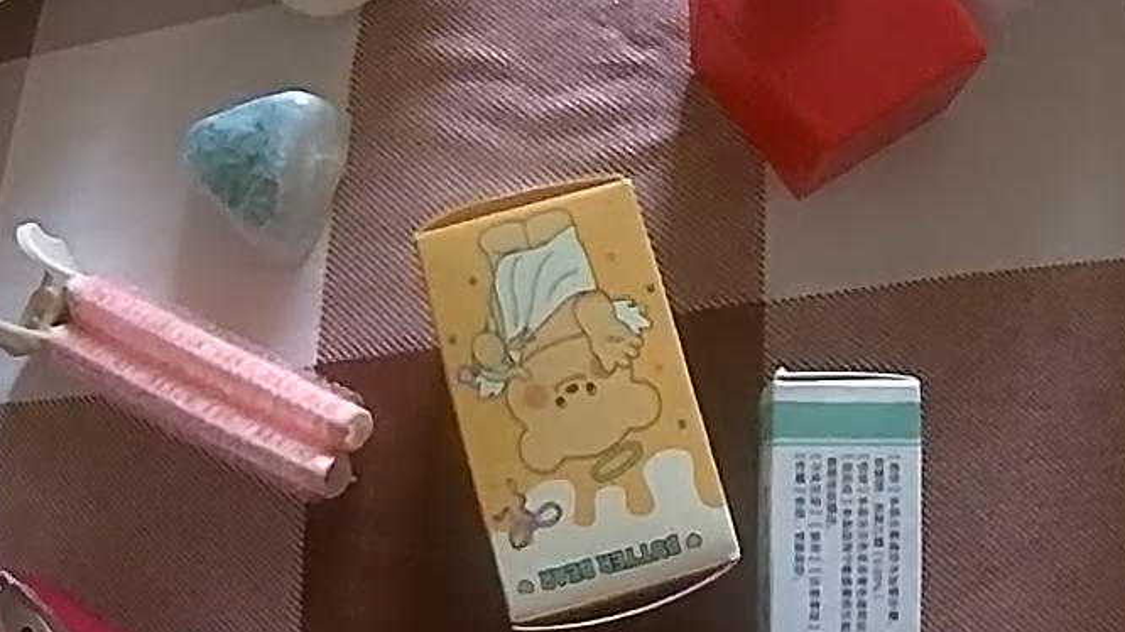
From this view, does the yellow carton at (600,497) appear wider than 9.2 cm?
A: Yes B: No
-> B: No
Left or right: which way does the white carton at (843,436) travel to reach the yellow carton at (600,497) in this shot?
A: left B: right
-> A: left
